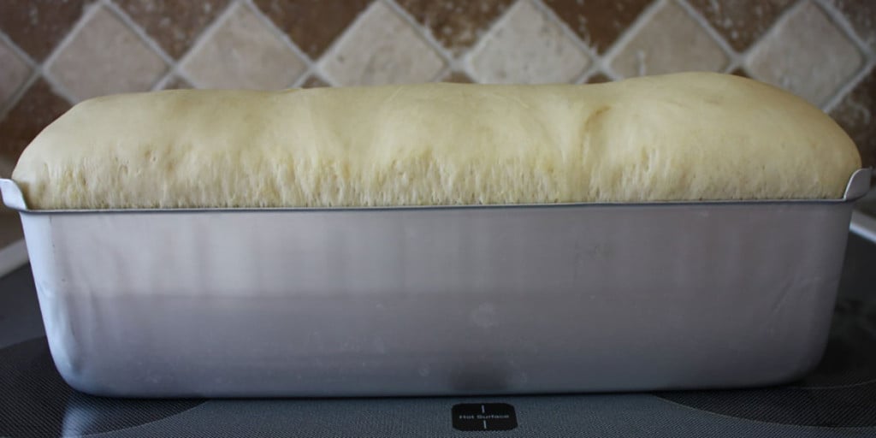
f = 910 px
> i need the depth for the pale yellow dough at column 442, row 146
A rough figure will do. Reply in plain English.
0.36 metres from the camera.
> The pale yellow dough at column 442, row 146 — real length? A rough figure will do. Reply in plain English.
around 0.33 metres
